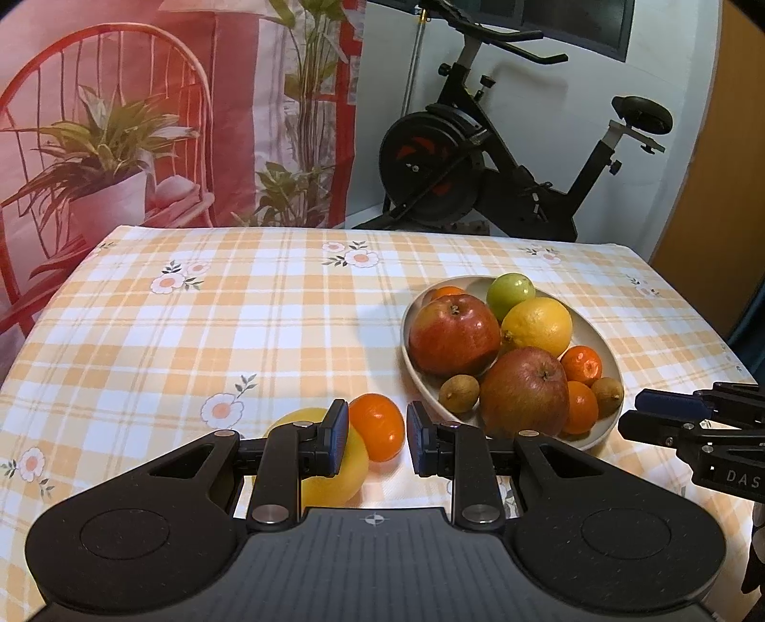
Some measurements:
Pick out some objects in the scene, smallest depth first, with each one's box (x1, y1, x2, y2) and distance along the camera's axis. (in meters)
1. yellow fruit: [264, 408, 369, 510], 0.163 m
2. orange fruit: [349, 393, 405, 462], 0.200 m
3. orange fruit: [562, 381, 599, 435], 0.215 m
4. orange fruit: [560, 345, 602, 387], 0.248 m
5. yellow fruit: [501, 297, 572, 358], 0.250 m
6. green lime: [486, 273, 536, 322], 0.299 m
7. orange fruit: [429, 286, 467, 301], 0.300 m
8. fruit bowl: [401, 276, 623, 450], 0.300 m
9. green potted plant: [0, 86, 198, 245], 0.362 m
10. black exercise bike: [356, 0, 673, 241], 1.235 m

